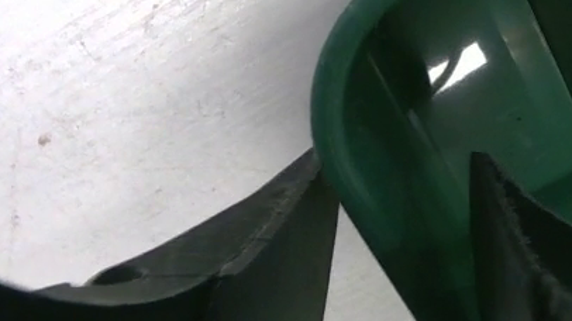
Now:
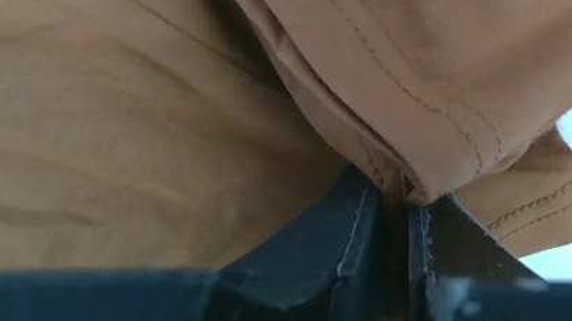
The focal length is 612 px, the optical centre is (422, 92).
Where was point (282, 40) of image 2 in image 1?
out of view
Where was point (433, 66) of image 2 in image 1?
out of view
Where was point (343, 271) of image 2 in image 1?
on the gripper
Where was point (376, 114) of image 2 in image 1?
out of view
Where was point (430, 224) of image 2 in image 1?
on the gripper
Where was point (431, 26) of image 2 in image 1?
out of view
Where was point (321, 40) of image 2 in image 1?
out of view
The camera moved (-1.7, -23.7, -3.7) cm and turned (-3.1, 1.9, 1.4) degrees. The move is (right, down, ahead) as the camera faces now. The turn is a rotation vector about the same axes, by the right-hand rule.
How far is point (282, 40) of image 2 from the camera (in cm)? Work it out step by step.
In image 1: out of view, so can't triangulate
Estimated depth ≈ 11.8 cm
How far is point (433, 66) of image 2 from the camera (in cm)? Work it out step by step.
In image 1: out of view, so can't triangulate
Estimated depth ≈ 12.7 cm
